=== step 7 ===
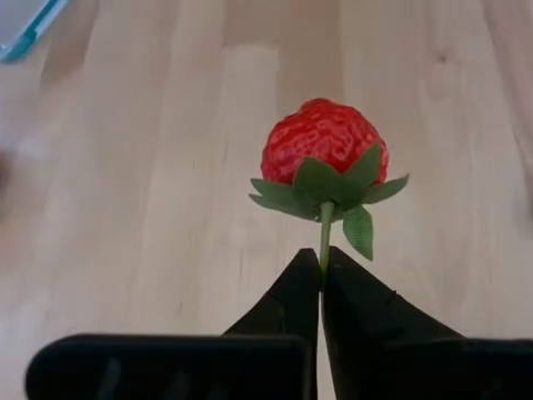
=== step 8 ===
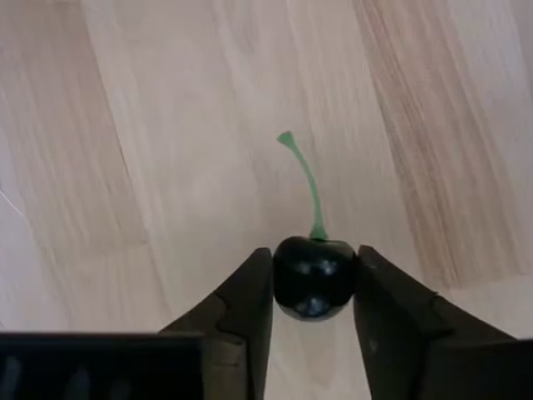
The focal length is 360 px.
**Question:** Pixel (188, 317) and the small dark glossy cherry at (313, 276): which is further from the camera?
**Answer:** the small dark glossy cherry at (313, 276)

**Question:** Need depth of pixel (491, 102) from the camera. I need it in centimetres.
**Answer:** 11.6 cm

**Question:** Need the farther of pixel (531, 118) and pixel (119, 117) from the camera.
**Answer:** pixel (119, 117)

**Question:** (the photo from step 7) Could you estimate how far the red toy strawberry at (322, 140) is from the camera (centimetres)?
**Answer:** 8.5 cm

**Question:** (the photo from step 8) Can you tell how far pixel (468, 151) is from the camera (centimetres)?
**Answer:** 11.8 cm

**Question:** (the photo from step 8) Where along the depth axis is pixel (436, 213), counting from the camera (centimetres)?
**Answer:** 12.1 cm

